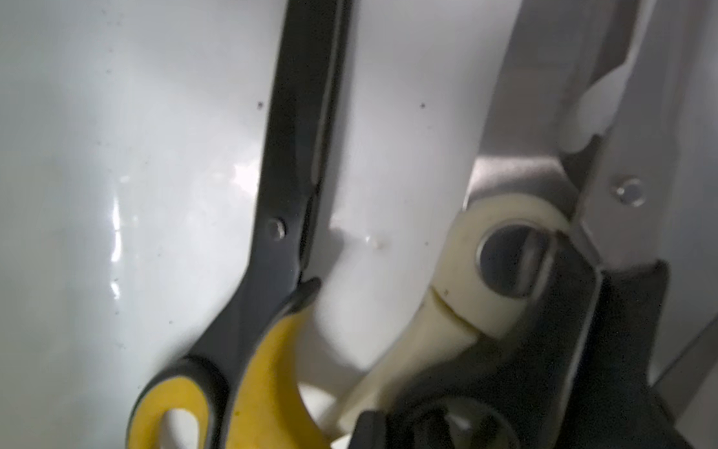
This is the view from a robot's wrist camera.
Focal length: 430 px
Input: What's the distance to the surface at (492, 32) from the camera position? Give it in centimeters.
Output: 9.2 centimeters
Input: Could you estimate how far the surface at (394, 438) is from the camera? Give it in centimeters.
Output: 9.1 centimeters
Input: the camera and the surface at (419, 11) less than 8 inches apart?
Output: yep
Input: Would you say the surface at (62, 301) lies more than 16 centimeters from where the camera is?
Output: nope
